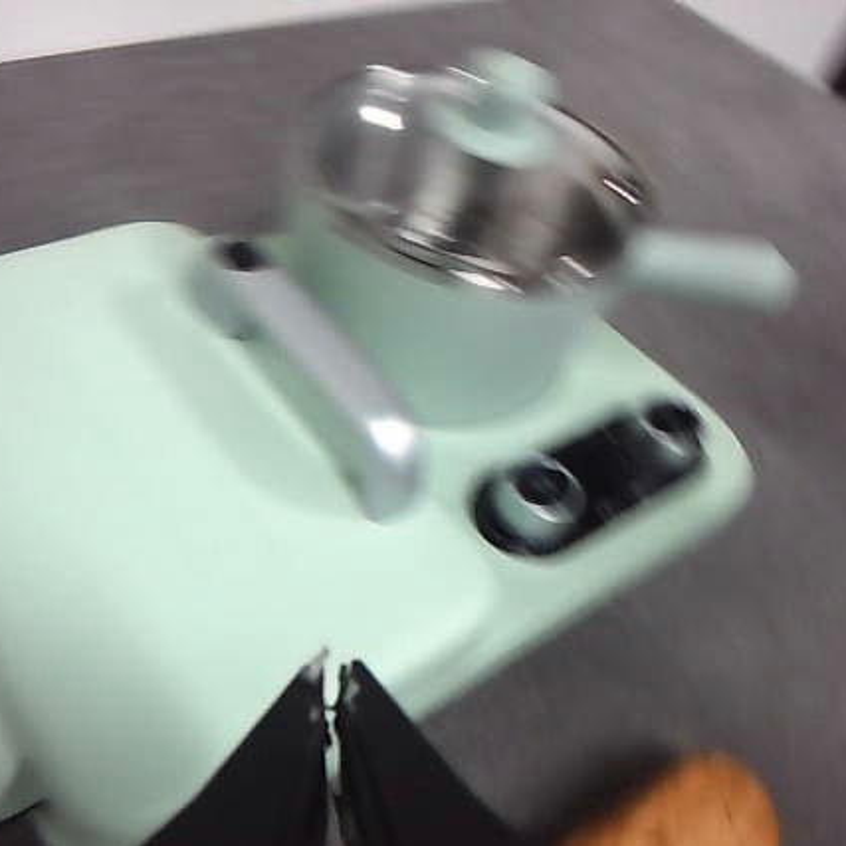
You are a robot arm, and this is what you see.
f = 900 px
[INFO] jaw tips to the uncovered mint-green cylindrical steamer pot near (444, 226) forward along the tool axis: 38.0cm
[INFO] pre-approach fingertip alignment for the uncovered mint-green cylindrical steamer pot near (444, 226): right 5.7cm / up 2.9cm
